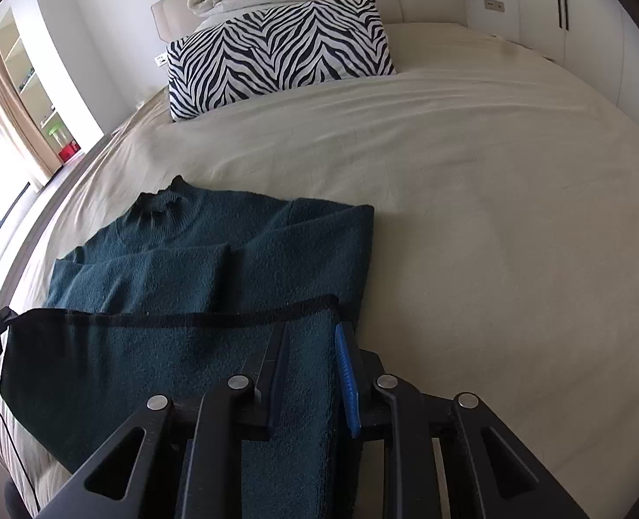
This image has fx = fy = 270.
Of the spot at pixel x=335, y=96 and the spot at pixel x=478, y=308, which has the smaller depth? spot at pixel x=478, y=308
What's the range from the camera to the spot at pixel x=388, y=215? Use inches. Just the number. 8.0
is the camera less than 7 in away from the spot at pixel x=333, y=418 yes
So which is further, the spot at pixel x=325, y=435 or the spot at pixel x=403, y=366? spot at pixel x=403, y=366
